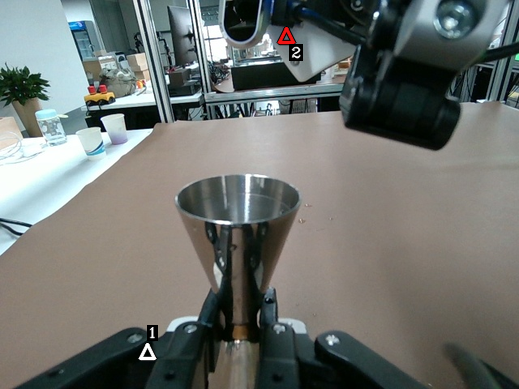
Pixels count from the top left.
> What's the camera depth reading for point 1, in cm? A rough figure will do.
11 centimetres
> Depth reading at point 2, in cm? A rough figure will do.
20 centimetres
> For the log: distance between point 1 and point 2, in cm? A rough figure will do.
19 centimetres
